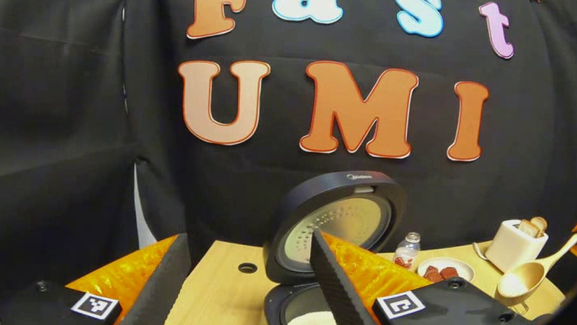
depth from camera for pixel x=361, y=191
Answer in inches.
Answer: 13.4
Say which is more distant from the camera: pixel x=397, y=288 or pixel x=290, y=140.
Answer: pixel x=290, y=140
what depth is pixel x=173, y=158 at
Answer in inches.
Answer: 36.5
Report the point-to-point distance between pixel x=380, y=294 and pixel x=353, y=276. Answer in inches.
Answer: 0.8
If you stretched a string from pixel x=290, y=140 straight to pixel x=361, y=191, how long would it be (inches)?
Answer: 19.4
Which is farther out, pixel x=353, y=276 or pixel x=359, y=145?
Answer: pixel x=359, y=145
